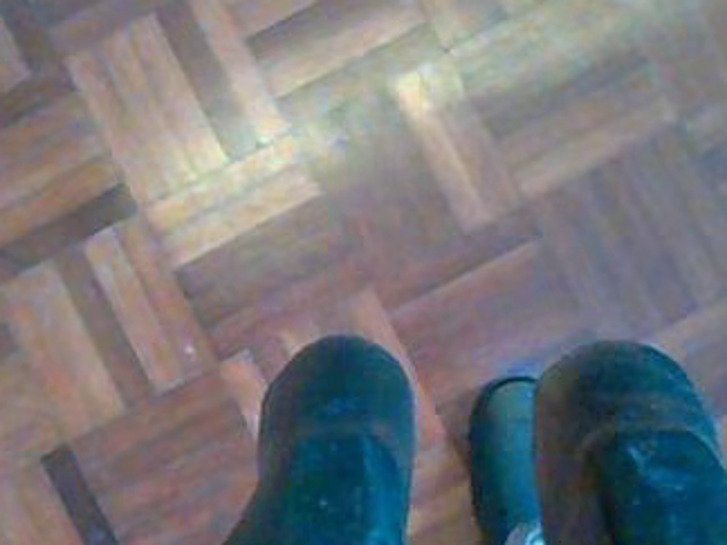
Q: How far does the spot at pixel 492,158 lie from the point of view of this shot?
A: About 667 millimeters.
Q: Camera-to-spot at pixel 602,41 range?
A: About 668 millimeters.
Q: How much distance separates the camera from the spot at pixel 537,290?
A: About 656 millimeters.
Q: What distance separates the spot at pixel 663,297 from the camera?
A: About 649 millimeters.
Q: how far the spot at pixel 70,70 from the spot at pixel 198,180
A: About 129 millimeters.
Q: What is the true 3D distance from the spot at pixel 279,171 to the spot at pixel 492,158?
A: About 157 millimeters.
